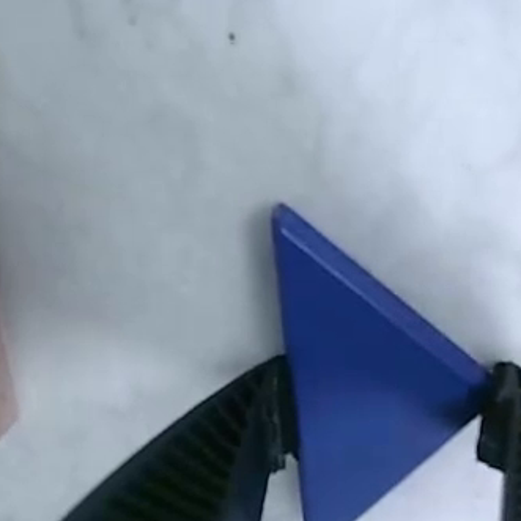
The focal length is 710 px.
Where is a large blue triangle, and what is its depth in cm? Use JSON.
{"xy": [384, 387], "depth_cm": 11.8}
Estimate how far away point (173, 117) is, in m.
0.11
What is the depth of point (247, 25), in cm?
10.2
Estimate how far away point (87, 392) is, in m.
0.13
